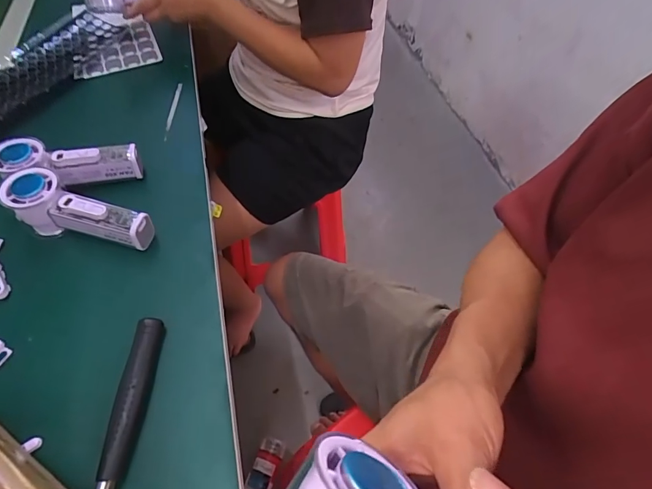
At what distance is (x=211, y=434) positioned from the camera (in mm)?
313

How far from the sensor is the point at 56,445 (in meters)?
0.301

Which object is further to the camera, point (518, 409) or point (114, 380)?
point (114, 380)

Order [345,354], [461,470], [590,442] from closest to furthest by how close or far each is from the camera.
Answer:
[461,470]
[590,442]
[345,354]

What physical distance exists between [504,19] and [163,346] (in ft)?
4.654

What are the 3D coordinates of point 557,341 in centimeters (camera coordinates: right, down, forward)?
(15.9, 6.7, 28.7)

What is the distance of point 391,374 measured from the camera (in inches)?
20.24

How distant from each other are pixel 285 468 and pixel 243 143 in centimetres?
71.4

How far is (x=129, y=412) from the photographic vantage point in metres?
0.305

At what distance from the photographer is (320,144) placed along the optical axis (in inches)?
28.65

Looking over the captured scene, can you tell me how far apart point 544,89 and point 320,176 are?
0.843 meters

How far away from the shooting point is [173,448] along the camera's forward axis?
0.305 m

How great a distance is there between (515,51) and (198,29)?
1.025 metres

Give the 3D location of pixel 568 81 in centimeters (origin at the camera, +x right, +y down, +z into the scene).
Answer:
(68.0, -46.1, 117.0)

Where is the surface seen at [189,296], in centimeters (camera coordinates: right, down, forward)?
(-14.0, 5.2, 39.1)

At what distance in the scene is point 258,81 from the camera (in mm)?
699

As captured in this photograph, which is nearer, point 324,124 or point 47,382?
point 47,382

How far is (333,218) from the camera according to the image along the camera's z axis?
42.64 inches

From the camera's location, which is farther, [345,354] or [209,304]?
[345,354]

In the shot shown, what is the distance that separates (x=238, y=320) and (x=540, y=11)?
1.229 metres

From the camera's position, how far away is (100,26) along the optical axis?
64.6 centimetres

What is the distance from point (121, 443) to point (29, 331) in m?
0.156

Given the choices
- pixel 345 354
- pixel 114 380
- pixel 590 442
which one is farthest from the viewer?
pixel 345 354
